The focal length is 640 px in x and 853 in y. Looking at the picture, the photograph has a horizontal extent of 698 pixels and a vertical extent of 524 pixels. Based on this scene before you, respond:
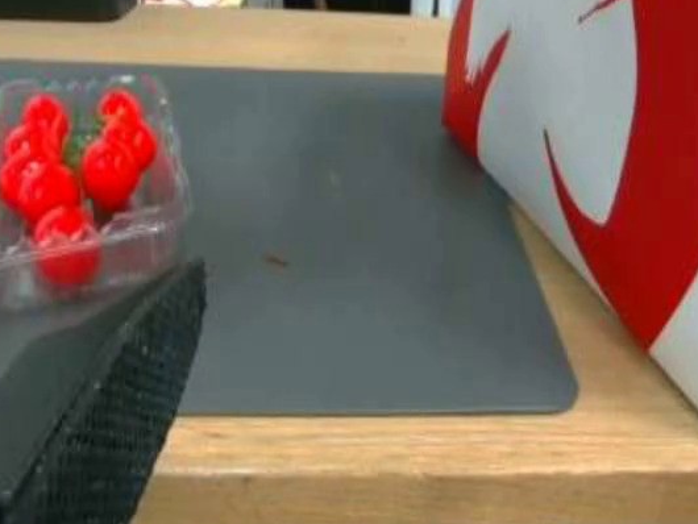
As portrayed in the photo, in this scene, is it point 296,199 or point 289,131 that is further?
point 289,131

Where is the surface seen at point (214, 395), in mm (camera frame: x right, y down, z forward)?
(-54, 41, 265)

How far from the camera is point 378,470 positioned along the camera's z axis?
23.2cm

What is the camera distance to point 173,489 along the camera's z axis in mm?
239

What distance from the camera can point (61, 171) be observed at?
358 mm

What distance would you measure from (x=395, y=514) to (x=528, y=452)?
2.09 inches

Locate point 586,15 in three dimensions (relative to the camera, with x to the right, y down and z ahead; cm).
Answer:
(10.8, -8.4, 27.8)

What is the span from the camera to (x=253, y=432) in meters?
0.249

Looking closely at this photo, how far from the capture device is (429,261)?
34.1cm

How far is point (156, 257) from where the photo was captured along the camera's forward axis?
0.316 metres

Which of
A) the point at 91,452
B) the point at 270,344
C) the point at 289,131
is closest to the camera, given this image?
the point at 91,452

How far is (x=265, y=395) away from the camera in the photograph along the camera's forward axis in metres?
0.264

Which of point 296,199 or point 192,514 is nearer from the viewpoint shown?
point 192,514

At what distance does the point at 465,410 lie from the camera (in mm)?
253

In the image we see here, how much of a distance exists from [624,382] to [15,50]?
613 mm

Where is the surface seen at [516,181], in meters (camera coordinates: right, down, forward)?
(0.098, -0.035, 0.363)

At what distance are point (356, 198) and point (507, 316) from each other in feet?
0.435

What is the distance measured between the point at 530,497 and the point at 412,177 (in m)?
0.223

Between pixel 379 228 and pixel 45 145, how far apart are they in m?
0.198

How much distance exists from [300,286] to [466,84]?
17.3 centimetres

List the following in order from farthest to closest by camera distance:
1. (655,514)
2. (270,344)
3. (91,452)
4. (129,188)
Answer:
(129,188), (270,344), (655,514), (91,452)

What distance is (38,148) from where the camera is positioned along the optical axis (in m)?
0.386

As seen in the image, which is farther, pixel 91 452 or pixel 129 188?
pixel 129 188
